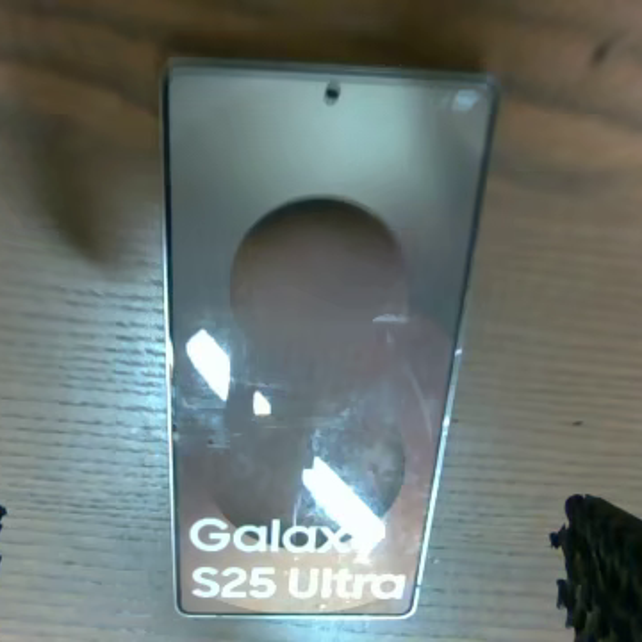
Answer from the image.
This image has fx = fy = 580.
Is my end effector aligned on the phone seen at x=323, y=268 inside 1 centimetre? no
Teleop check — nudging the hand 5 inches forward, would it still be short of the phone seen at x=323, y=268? no
